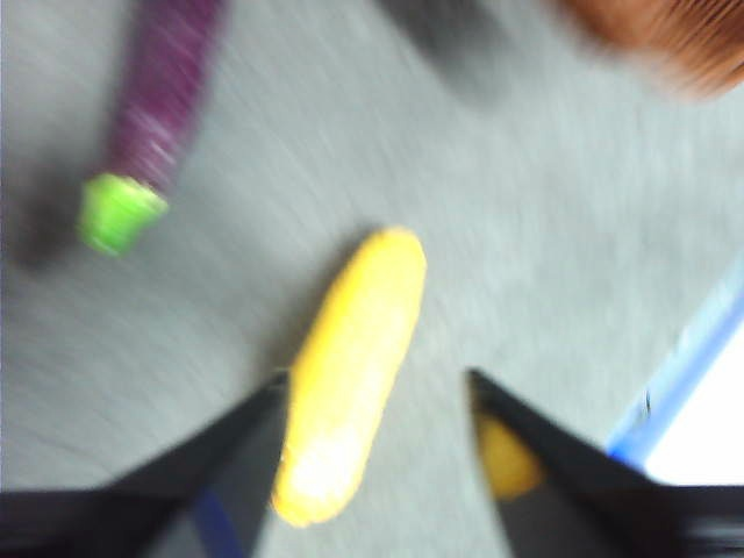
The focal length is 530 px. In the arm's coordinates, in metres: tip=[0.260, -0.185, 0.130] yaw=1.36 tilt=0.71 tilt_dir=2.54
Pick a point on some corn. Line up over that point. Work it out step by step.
Corn: at (350, 372)
Where the gripper would land: (317, 404)
Offset right in the picture: about 0.014 m
Offset up in the picture: about 0.013 m
Picture right, in the arm's axes = (cos(yaw), sin(yaw)) = (cos(1.36), sin(1.36)) = (0.209, 0.978)
Picture up, in the arm's axes = (-sin(yaw), cos(yaw)) = (-0.978, 0.209)
Move = offset right * picture right + offset up * picture up = 0.014 * (0.209, 0.978) + 0.013 * (-0.978, 0.209) = (-0.010, 0.016) m
New position = tip + move = (0.260, -0.185) + (-0.010, 0.016) = (0.250, -0.169) m
Length of the move = sqrt((-0.010)^2 + 0.016^2) = 0.019 m
Lined up to begin with (within 0.02 m)? 0.019 < 0.02, so yes
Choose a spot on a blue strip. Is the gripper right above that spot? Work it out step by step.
Blue strip: at (686, 350)
Where the gripper would land: (317, 404)
Offset right in the picture: about 0.241 m
Offset up in the picture: about 0.040 m
Picture right, in the arm's axes = (cos(yaw), sin(yaw)) = (cos(1.36), sin(1.36)) = (0.209, 0.978)
Picture up, in the arm's axes = (-sin(yaw), cos(yaw)) = (-0.978, 0.209)
Move = offset right * picture right + offset up * picture up = 0.241 * (0.209, 0.978) + 0.040 * (-0.978, 0.209) = (0.011, 0.244) m
New position = tip + move = (0.260, -0.185) + (0.011, 0.244) = (0.271, 0.059) m
Length of the move = sqrt(0.011^2 + 0.244^2) = 0.244 m
Lined up (within 0.02 m)? 0.244 >= 0.02, so no
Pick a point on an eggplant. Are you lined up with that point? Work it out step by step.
Eggplant: at (164, 105)
Where the gripper would land: (317, 404)
Offset right in the picture: about -0.068 m
Offset up in the picture: about 0.123 m
Picture right, in the arm's axes = (cos(yaw), sin(yaw)) = (cos(1.36), sin(1.36)) = (0.209, 0.978)
Picture up, in the arm's axes = (-sin(yaw), cos(yaw)) = (-0.978, 0.209)
Move = offset right * picture right + offset up * picture up = -0.068 * (0.209, 0.978) + 0.123 * (-0.978, 0.209) = (-0.135, -0.041) m
New position = tip + move = (0.260, -0.185) + (-0.135, -0.041) = (0.125, -0.226) m
Length of the move = sqrt((-0.135)^2 + (-0.041)^2) = 0.141 m
Lined up (within 0.02 m)? 0.141 >= 0.02, so no
